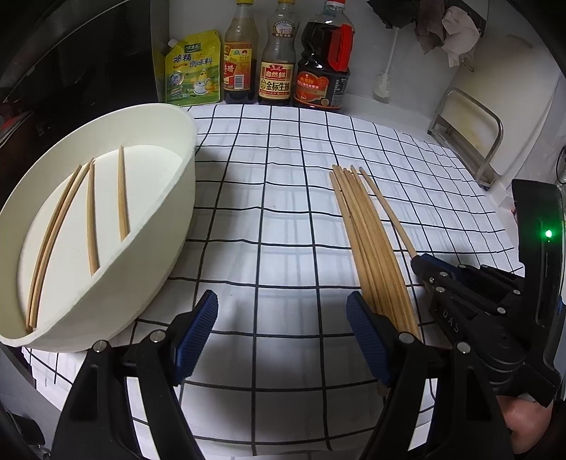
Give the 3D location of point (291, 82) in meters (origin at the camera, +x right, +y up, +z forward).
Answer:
(0.017, 0.296, 0.336)

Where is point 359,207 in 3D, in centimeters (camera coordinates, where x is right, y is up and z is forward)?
(8.3, 3.2, 22.0)

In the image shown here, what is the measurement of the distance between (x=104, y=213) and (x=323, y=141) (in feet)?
0.996

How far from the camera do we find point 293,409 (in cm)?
10.7

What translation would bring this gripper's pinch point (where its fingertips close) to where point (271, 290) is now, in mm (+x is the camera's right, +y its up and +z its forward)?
(-8, -5, 31)

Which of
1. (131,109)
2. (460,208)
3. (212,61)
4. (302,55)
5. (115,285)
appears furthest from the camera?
(212,61)

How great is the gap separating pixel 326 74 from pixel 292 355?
1.313 feet

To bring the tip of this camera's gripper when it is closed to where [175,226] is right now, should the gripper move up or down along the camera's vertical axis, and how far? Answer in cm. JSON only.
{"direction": "up", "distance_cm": 4.2}

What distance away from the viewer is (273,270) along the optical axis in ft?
0.565

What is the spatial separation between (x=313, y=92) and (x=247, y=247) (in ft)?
1.035

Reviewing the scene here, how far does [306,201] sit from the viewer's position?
22.1 cm

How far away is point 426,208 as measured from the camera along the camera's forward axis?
244mm

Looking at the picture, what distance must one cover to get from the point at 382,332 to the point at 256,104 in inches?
17.77

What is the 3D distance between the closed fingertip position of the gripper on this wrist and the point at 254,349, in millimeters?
45

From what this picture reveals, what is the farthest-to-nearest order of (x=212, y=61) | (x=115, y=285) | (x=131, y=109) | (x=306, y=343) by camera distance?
(x=212, y=61)
(x=131, y=109)
(x=306, y=343)
(x=115, y=285)

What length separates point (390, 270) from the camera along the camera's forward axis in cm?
17.8

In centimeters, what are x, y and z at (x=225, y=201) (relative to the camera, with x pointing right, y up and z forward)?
(-5.7, 3.6, 21.1)

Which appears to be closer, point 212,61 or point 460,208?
point 460,208

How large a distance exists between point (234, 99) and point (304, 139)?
0.625 ft

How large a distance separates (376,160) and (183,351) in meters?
0.329

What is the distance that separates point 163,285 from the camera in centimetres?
15.0

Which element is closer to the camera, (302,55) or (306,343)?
(306,343)

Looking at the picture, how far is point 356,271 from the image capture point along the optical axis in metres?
0.179

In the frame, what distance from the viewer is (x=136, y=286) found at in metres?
0.101

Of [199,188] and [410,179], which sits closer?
[199,188]

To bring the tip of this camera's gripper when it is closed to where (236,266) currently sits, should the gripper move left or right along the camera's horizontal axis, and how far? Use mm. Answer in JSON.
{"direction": "left", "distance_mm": 37}

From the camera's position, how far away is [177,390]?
0.104 m
